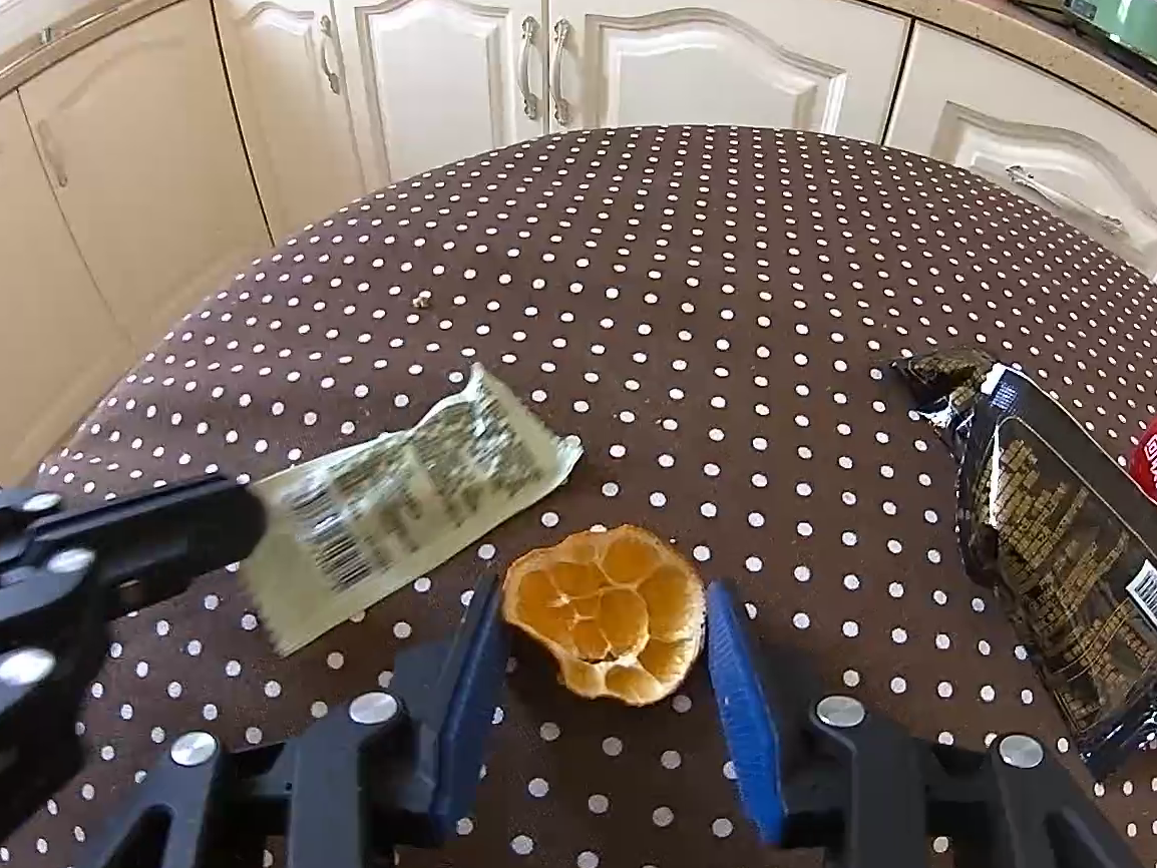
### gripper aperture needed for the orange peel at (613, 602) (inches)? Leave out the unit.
1.4

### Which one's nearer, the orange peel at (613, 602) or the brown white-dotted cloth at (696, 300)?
orange peel

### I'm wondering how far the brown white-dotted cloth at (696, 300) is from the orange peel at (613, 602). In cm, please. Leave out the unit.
10.7

